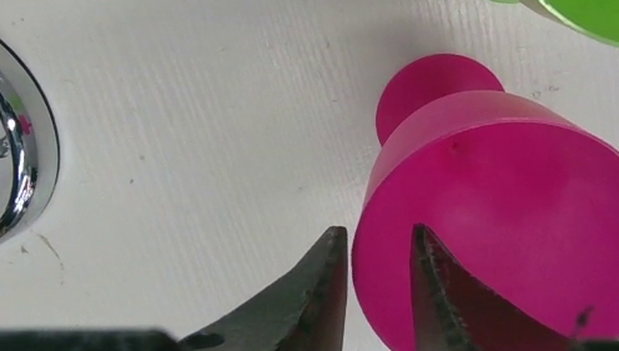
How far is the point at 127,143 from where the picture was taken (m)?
0.325m
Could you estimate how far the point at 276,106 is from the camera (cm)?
30.6cm
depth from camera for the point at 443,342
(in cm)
7.3cm
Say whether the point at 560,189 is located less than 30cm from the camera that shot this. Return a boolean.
true
